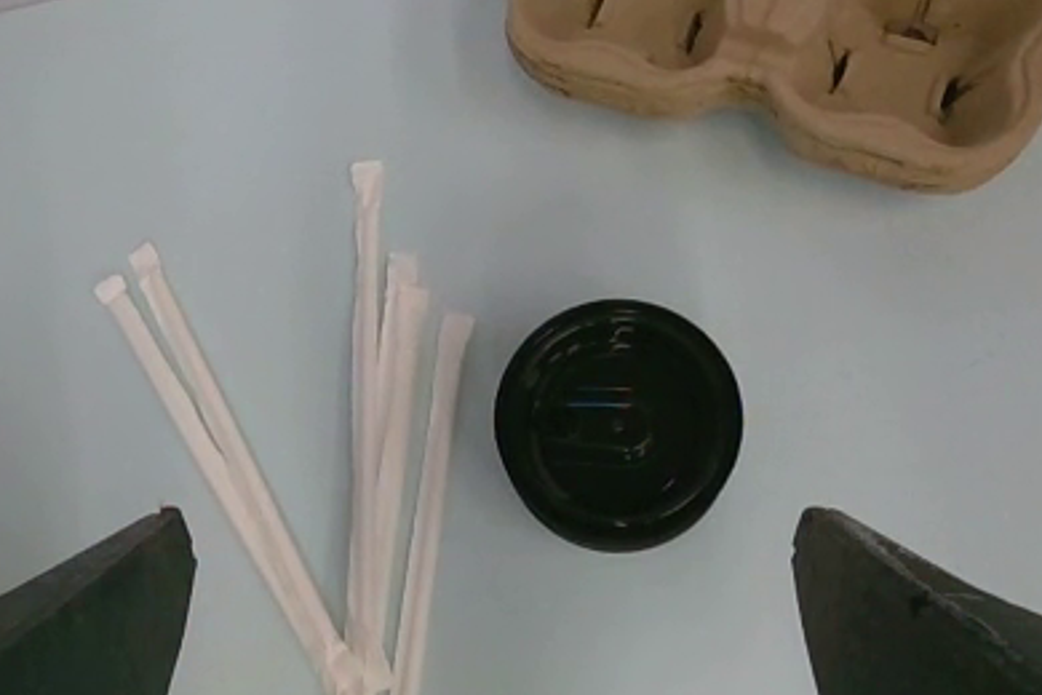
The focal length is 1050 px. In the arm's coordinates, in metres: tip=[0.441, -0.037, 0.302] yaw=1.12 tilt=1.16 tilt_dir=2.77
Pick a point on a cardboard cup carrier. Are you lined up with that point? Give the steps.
Cardboard cup carrier: at (786, 17)
Where the gripper would land, going straight down: (622, 641)
Offset right in the image ≈ 0.076 m
Offset up in the image ≈ 0.229 m
Image right, in the arm's axes = (cos(yaw), sin(yaw)) = (cos(1.12), sin(1.12)) = (0.436, 0.900)
Image up, in the arm's axes = (-sin(yaw), cos(yaw)) = (-0.900, 0.436)
Move = offset right · image right + offset up · image up = 0.076 · (0.436, 0.900) + 0.229 · (-0.900, 0.436) = (-0.173, 0.168) m
New position = tip + move = (0.441, -0.037) + (-0.173, 0.168) = (0.268, 0.131) m
Length of the move = √((-0.173)² + 0.168²) = 0.241 m
Lined up (within 0.02 m)? 0.241 ≥ 0.02, so no
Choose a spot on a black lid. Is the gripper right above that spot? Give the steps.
Black lid: at (618, 423)
Where the gripper would land, going straight down: (622, 641)
Offset right in the image ≈ 0.004 m
Offset up in the image ≈ 0.079 m
Image right, in the arm's axes = (cos(yaw), sin(yaw)) = (cos(1.12), sin(1.12)) = (0.436, 0.900)
Image up, in the arm's axes = (-sin(yaw), cos(yaw)) = (-0.900, 0.436)
Move = offset right · image right + offset up · image up = 0.004 · (0.436, 0.900) + 0.079 · (-0.900, 0.436) = (-0.069, 0.038) m
New position = tip + move = (0.441, -0.037) + (-0.069, 0.038) = (0.372, 0.001) m
Length of the move = √((-0.069)² + 0.038²) = 0.079 m
Lined up (within 0.02 m)? 0.079 ≥ 0.02, so no
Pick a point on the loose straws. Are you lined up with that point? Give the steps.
Loose straws: at (383, 479)
Where the gripper would land, going straight down: (622, 641)
Offset right in the image ≈ -0.100 m
Offset up in the image ≈ 0.068 m
Image right, in the arm's axes = (cos(yaw), sin(yaw)) = (cos(1.12), sin(1.12)) = (0.436, 0.900)
Image up, in the arm's axes = (-sin(yaw), cos(yaw)) = (-0.900, 0.436)
Move = offset right · image right + offset up · image up = -0.100 · (0.436, 0.900) + 0.068 · (-0.900, 0.436) = (-0.105, -0.060) m
New position = tip + move = (0.441, -0.037) + (-0.105, -0.060) = (0.336, -0.097) m
Length of the move = √((-0.105)² + (-0.060)²) = 0.121 m
Lined up (within 0.02 m)? 0.121 ≥ 0.02, so no
